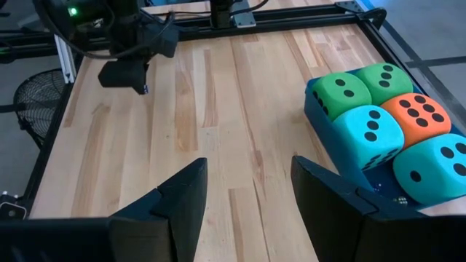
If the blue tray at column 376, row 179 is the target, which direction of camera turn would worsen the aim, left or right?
left
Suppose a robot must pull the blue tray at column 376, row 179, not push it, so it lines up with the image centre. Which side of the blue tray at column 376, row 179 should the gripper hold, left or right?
left
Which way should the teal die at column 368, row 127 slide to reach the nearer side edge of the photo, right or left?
right
